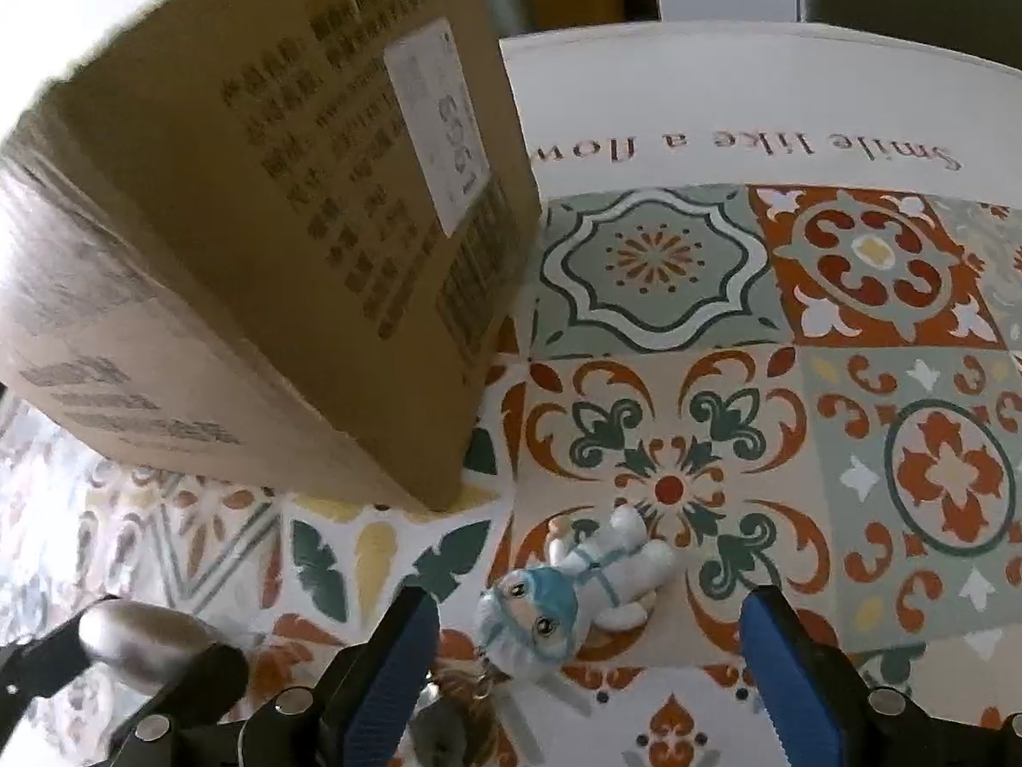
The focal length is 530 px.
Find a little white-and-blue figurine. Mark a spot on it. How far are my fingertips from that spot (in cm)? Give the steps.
Where the fingertips would meet: at (591, 605), depth: about 12.9 cm
Little white-and-blue figurine: at (538, 613), depth: about 11.6 cm
Ahead = object depth - fingertip depth = 11.6 - 12.9 = -1.3 cm
Right of the fingertips: about -1.2 cm
Down from the fingertips: about -0.2 cm
Distance = sqrt(ahead^2 + right^2 + down^2) = sqrt((-1.3)^2 + (-1.2)^2 + (-0.2)^2) = 1.8 cm
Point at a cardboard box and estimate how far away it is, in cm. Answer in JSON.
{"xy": [245, 251], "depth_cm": 7.2}
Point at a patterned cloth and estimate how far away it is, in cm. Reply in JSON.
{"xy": [979, 430], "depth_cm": 14.3}
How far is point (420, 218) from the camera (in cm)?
12.0
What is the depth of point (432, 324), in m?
0.14
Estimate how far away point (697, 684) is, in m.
0.13
